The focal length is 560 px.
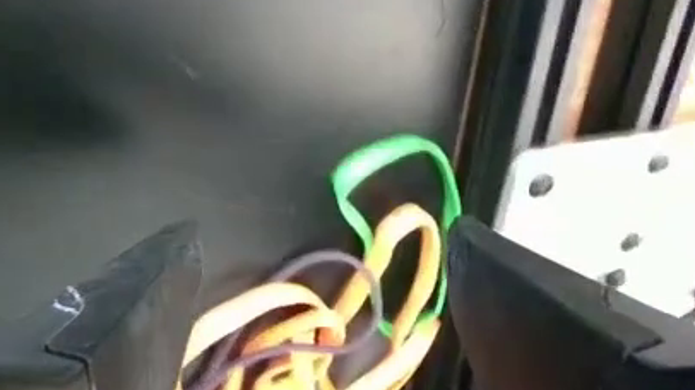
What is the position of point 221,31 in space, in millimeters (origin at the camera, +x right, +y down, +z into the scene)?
(-29, -38, 124)

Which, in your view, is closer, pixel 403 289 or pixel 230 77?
pixel 230 77

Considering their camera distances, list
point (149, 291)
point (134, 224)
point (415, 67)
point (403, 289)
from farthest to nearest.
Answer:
point (403, 289), point (415, 67), point (134, 224), point (149, 291)

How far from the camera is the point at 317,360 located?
17.5 cm

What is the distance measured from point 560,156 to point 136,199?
124mm

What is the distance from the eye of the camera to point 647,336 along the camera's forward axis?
6.8 cm

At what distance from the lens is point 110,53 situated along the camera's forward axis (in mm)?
114

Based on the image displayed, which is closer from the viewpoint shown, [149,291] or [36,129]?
[149,291]

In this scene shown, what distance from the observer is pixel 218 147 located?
13.7 centimetres

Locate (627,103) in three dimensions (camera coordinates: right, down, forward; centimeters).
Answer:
(9.2, -3.1, 19.3)

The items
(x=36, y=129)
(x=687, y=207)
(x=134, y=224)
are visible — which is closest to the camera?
(x=36, y=129)

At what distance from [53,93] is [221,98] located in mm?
38

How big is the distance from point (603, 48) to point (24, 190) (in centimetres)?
17.1

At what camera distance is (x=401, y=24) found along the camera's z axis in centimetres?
14.8

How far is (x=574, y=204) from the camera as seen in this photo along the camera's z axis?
0.19 m

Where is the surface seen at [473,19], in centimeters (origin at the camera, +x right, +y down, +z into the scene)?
(3.5, -5.0, 15.9)

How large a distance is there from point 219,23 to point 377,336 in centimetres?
11.5

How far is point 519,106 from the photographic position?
166mm

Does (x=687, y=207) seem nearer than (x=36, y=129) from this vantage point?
No

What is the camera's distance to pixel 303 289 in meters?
0.16

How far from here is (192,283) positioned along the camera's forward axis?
0.314 ft

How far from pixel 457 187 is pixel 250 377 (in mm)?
86

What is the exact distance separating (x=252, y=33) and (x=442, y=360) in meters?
0.14
